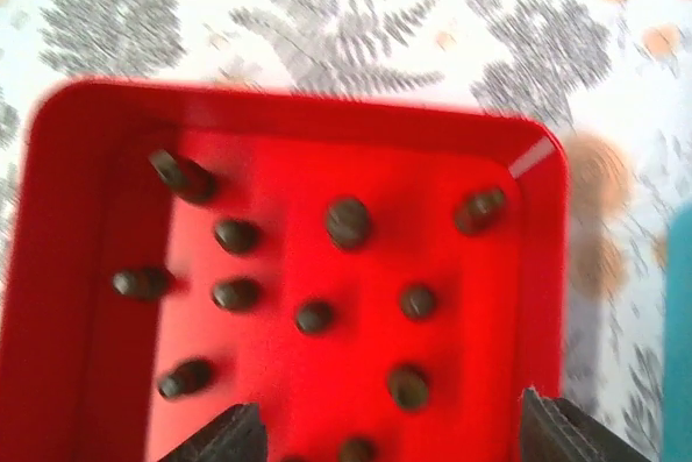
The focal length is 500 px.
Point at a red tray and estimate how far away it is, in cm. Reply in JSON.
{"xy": [294, 149], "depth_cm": 22.3}
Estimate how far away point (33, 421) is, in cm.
17.8
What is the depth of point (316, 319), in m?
0.208
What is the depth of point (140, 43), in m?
0.226
